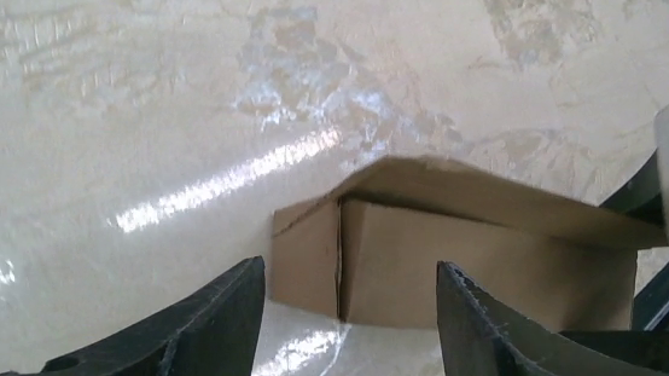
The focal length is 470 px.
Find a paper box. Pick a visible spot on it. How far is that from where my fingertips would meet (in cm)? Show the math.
Where the fingertips would meet: pixel (348, 270), depth ≈ 14.8 cm
Paper box: pixel (358, 249), depth ≈ 18.3 cm
Ahead = object depth − fingertip depth = 18.3 − 14.8 = 3.5 cm
Right of the fingertips ≈ 0.2 cm
Down from the fingertips ≈ -0.2 cm
Straight-line distance = √(ahead² + right² + down²) = √(3.5² + 0.2² + (-0.2)²) = 3.5 cm
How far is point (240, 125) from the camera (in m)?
0.273
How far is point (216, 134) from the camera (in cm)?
26.6
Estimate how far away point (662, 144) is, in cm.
12.1
